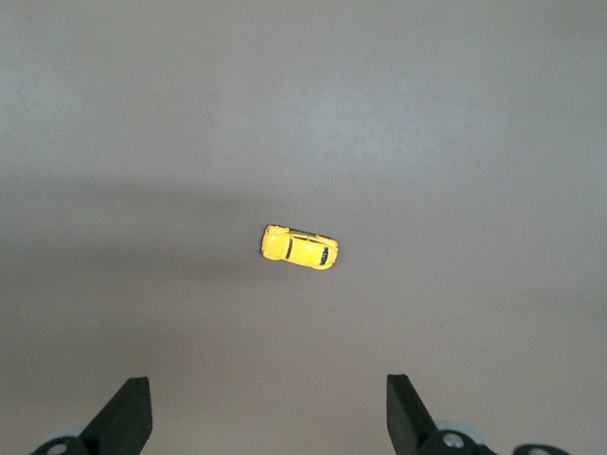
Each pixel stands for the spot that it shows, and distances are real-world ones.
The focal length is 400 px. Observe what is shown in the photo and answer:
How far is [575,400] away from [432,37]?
610mm

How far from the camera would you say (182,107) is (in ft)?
1.787

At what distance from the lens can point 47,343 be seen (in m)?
0.593

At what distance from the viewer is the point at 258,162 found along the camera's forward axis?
0.562 meters

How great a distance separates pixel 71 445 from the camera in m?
0.103

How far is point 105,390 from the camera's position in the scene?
24.00 inches

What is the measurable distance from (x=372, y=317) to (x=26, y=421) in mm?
566

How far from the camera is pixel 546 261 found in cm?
60.6

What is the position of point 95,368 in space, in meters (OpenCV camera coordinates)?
(-0.319, 0.217, 0.603)

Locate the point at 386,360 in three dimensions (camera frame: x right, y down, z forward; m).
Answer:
(0.130, 0.207, 0.622)

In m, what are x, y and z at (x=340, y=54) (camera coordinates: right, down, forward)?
(0.049, -0.233, 0.543)

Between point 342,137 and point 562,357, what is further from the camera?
point 562,357

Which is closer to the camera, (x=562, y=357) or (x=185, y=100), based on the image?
(x=185, y=100)

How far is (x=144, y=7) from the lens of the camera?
0.521 meters

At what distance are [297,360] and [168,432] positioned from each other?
241mm

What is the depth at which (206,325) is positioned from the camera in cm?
60.0

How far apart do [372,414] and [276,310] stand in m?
0.234

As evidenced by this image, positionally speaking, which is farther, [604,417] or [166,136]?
[604,417]

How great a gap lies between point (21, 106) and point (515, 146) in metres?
0.688

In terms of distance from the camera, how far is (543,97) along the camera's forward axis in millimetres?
565

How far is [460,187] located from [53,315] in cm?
63.0
